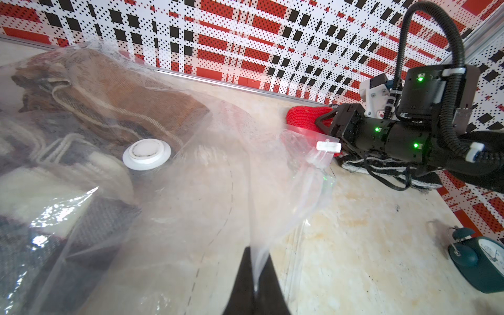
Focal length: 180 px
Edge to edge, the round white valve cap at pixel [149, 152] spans 3.8 centimetres.
